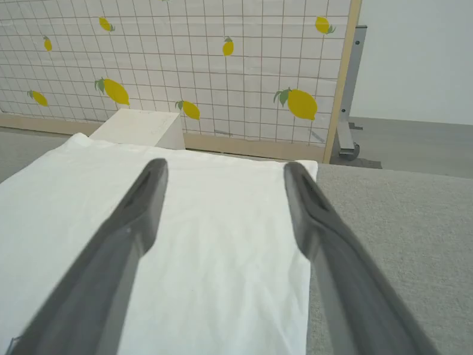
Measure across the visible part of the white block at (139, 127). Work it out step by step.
True size ≈ 25.1 cm
Endpoints: (102, 124), (181, 131)
Size in the image = √((181 − 102)² + (131 − 124)²) = 79 px
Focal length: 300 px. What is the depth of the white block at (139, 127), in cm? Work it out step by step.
Distance = focal length × true size ÷ size in the image = 300 × 25.1 ÷ 79 = 95.3 cm
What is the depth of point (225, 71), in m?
0.832
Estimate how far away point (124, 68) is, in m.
0.920
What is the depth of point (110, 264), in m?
0.067
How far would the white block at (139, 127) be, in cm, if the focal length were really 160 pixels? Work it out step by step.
Distance = focal length × true size ÷ size in the image = 160 × 25.1 ÷ 79 = 50.8 cm
